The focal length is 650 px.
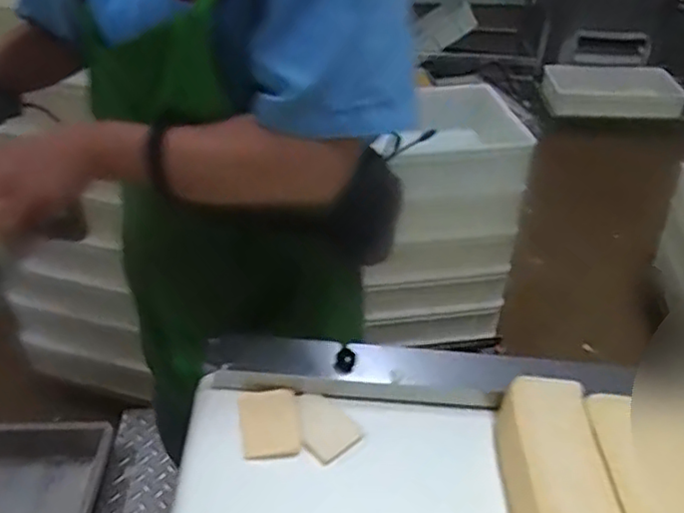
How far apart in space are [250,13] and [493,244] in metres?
1.38

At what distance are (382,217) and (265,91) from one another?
33.2cm

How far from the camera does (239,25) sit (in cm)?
57.6

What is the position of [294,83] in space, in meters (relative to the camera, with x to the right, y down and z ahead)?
(-0.040, -0.148, 0.554)

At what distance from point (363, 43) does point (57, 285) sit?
50.90 inches

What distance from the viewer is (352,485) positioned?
24.27 inches

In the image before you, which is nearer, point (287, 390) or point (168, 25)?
point (168, 25)

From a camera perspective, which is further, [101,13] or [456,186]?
[456,186]

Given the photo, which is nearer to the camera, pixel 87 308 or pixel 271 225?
pixel 271 225

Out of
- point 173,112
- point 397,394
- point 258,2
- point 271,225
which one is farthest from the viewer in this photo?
point 271,225

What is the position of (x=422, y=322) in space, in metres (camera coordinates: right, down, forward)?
(0.236, 0.195, 1.907)

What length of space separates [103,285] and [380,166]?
108.4 cm

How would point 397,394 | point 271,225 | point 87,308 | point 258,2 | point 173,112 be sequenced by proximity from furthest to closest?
point 87,308
point 271,225
point 397,394
point 173,112
point 258,2

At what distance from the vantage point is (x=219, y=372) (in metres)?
0.69

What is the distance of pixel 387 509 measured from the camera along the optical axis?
60.6 centimetres

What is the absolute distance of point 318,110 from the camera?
576 mm

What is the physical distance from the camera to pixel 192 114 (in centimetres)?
62.2

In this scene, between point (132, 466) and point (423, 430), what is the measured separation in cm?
117.9

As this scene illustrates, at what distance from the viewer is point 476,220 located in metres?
1.78

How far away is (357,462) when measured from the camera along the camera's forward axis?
0.63 metres

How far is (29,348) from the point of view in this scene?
67.30 inches

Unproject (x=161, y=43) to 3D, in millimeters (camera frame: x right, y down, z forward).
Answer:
(-172, -202, 615)

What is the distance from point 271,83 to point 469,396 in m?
0.39
